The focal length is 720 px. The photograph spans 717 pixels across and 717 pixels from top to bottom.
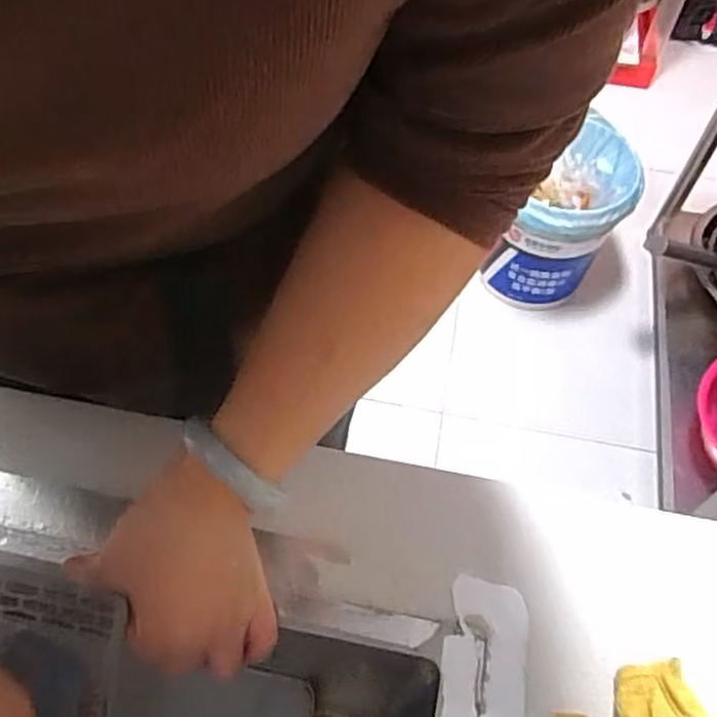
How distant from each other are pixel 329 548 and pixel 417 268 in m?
0.196

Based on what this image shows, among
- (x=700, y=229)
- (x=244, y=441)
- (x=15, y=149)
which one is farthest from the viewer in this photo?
(x=700, y=229)

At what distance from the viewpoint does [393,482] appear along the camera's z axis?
0.449 m

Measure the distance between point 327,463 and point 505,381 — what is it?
1370 millimetres

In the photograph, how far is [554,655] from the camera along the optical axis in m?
0.394

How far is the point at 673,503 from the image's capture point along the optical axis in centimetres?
133.2

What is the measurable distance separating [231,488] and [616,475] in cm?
130.7

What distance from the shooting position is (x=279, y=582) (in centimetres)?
42.1

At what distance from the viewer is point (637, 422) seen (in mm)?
1523

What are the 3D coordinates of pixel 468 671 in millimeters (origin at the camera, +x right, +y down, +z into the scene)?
(61, 178, 394)

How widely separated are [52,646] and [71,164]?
0.321 metres

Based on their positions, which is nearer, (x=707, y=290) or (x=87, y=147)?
(x=87, y=147)

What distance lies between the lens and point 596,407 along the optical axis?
1.603 m

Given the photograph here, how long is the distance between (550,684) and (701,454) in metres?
1.058

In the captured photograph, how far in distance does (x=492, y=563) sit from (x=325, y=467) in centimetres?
11.8

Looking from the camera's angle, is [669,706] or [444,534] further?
[444,534]

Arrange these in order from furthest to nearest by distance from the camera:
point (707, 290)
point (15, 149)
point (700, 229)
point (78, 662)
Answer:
point (700, 229)
point (707, 290)
point (78, 662)
point (15, 149)

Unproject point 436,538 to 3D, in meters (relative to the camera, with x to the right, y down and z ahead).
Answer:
(0.047, 0.112, 0.433)

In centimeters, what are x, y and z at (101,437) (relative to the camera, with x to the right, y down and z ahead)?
(-20.7, 6.6, 56.5)

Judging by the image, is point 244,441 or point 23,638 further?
point 23,638

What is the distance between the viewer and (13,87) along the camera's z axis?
0.645 ft

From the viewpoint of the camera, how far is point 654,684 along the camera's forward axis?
383 millimetres

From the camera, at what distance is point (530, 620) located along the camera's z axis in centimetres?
40.8
